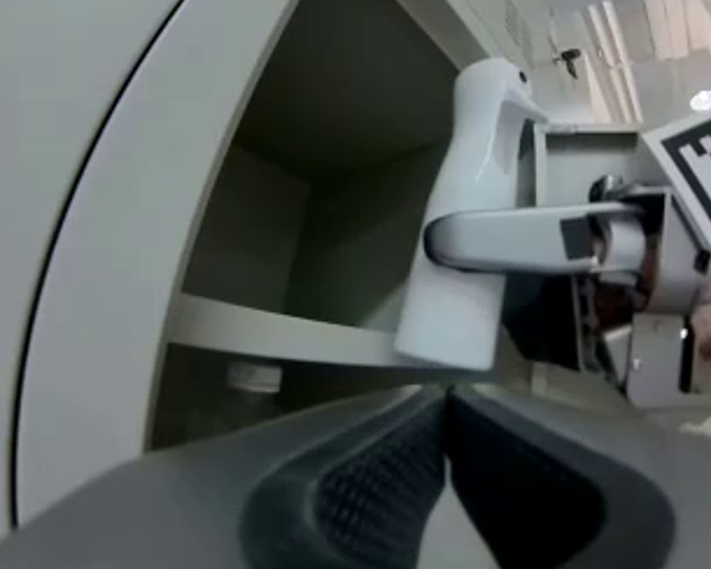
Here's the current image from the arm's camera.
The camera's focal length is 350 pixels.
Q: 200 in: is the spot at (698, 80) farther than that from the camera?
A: No.
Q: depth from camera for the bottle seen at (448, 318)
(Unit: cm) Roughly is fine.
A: 17 cm.
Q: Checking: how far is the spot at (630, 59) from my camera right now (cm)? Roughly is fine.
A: 276 cm.
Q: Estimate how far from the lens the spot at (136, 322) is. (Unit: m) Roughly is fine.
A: 0.09 m.
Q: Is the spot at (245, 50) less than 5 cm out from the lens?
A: No.
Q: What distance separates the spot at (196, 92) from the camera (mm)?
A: 92 mm.
